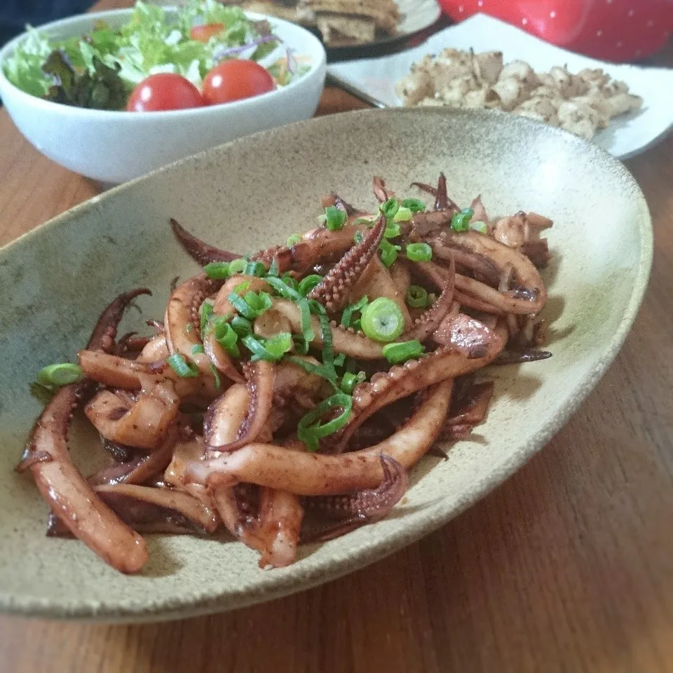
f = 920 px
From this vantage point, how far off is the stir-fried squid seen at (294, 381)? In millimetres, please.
249 millimetres

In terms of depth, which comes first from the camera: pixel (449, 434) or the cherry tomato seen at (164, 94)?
Pixel (449, 434)

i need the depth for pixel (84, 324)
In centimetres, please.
28.8 centimetres

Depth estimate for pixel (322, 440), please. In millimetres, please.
245 millimetres

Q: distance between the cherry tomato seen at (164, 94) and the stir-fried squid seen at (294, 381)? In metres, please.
0.184 metres

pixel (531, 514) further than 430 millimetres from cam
Nope

